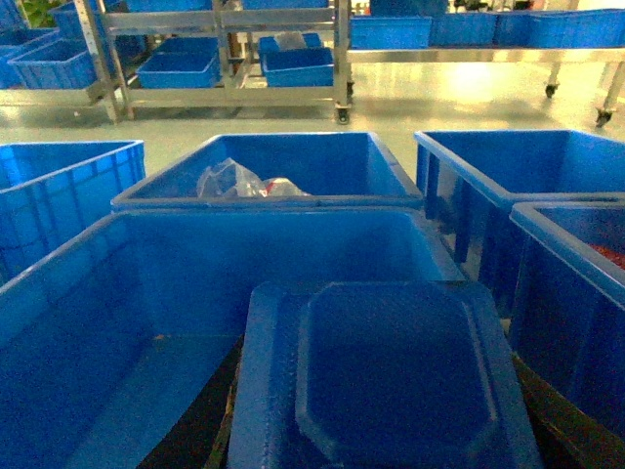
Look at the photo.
Where along the depth axis is the empty blue bin at (128,294), counting from the camera?
About 410 millimeters.
Say the depth of pixel (347,395).
About 62 millimeters.
Which is nearer to the camera, would you say: pixel (501,428) or pixel (13,385)?
Pixel (501,428).
What's the 3D distance pixel (347,395) to the empty blue bin at (128,294)?
About 406 millimeters.
